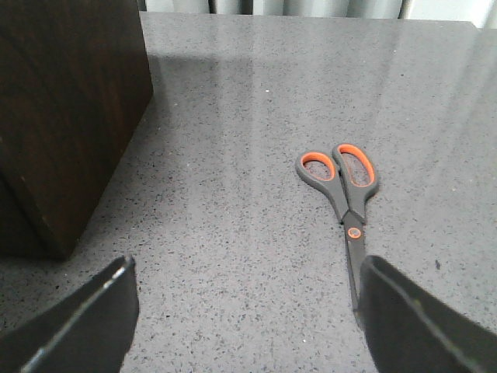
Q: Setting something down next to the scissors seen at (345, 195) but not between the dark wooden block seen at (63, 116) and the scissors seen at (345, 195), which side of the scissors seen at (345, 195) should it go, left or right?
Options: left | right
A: right
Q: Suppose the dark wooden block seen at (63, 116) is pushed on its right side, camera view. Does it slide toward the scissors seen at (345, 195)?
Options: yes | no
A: no
